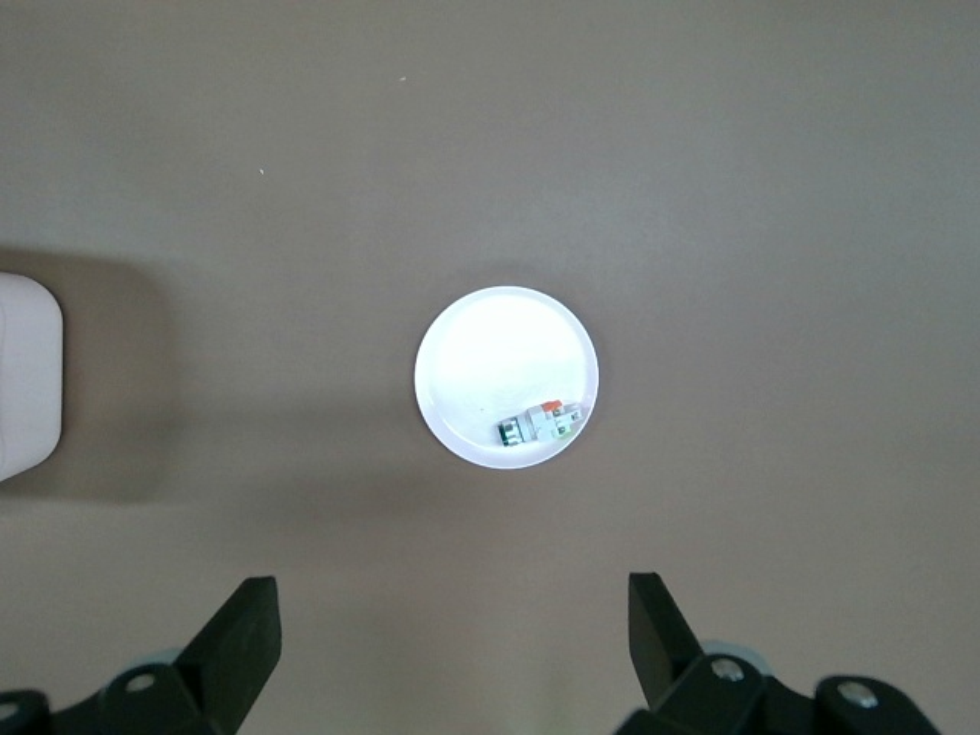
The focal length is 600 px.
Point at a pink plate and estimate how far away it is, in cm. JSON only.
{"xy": [490, 359], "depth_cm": 60.2}
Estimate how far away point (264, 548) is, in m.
0.627
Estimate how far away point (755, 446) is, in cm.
62.2
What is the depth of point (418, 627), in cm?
64.0
